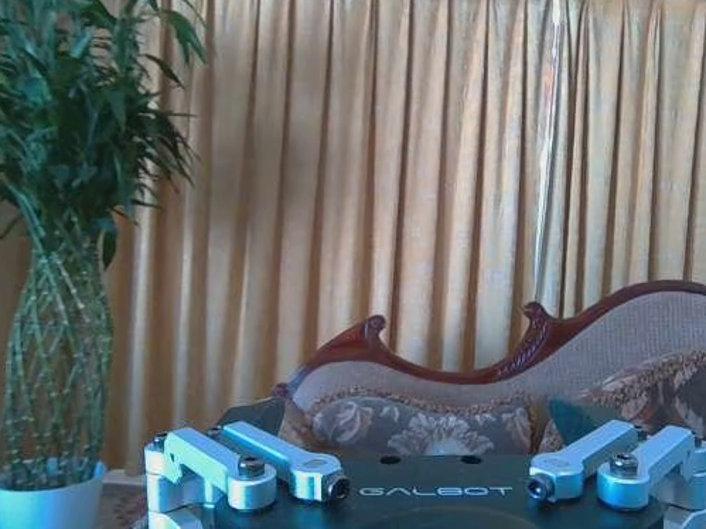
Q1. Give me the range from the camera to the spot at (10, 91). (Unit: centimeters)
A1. It's 171.2 cm away.

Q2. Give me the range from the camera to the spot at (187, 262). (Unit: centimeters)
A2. It's 250.5 cm away.

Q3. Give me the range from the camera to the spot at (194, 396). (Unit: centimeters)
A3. It's 249.8 cm away.

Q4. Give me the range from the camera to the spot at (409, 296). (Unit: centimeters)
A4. It's 246.4 cm away.

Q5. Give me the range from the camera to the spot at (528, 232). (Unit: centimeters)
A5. It's 244.1 cm away.

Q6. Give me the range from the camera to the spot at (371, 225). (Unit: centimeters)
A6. It's 249.0 cm away.

